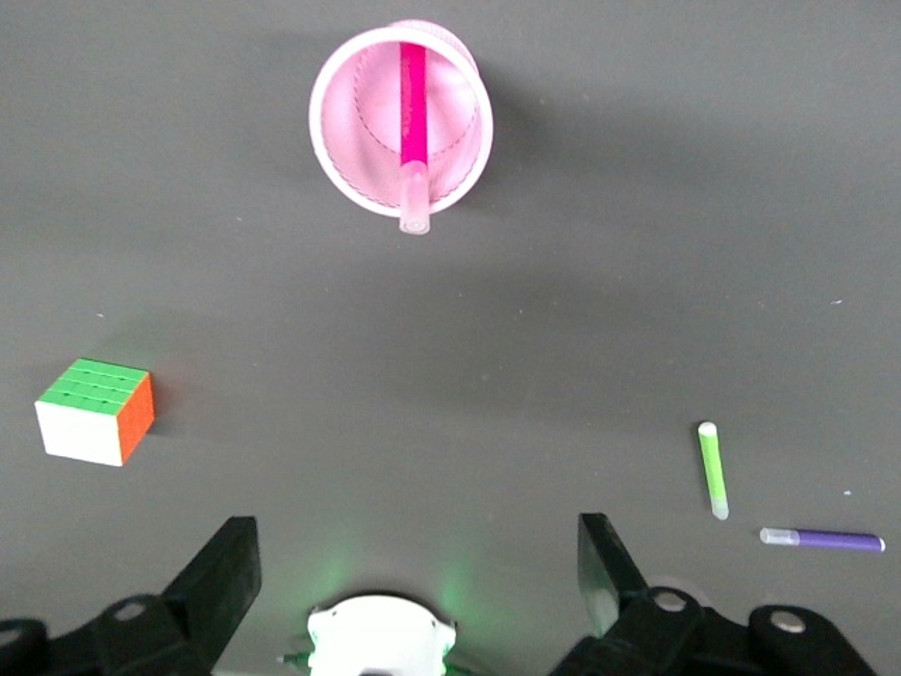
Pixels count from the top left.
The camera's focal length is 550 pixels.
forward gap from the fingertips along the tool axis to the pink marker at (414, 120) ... 14 cm
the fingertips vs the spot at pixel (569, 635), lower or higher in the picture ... higher
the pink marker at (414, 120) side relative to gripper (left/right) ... left
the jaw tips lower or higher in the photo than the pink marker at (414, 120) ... lower
